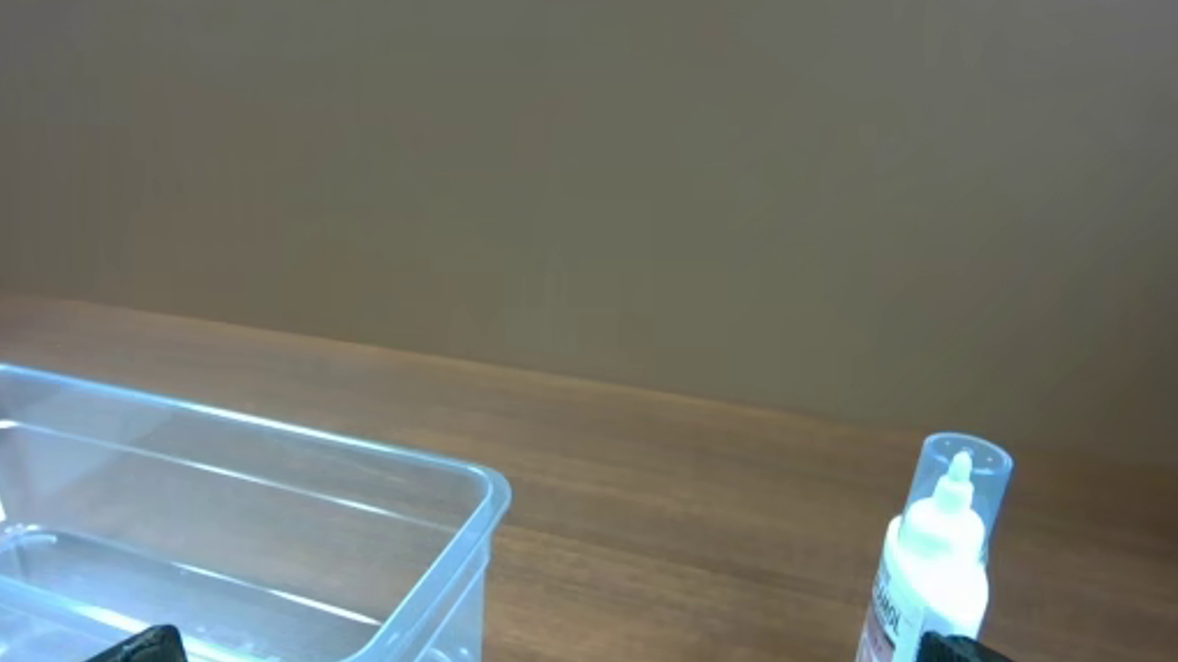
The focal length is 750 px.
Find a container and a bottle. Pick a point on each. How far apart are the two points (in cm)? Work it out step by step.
Container: at (72, 510), depth ≈ 40.7 cm
Bottle: at (931, 589), depth ≈ 26.6 cm
Difference in the image plane ≈ 40.1 cm
Depth difference = 40.7 - 26.6 = 14.1 cm
Distance = sqrt(difference in the image plane^2 + depth difference^2) = sqrt(40.1^2 + 14.1^2) = 42.5 cm
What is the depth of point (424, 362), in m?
0.682
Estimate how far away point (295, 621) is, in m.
0.368
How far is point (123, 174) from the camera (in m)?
0.724
